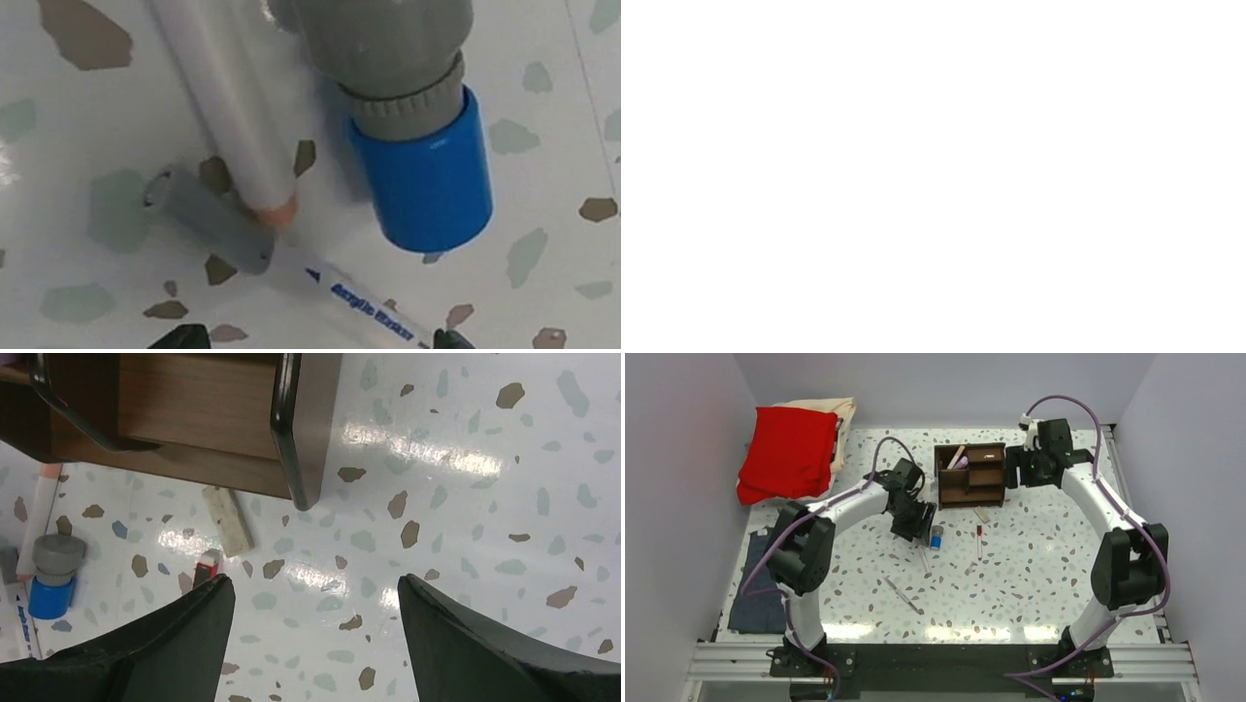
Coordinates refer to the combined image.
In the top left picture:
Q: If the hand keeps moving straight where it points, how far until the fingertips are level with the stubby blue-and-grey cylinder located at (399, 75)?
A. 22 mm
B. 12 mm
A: A
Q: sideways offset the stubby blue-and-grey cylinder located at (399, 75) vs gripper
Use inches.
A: Right 0.6 in.
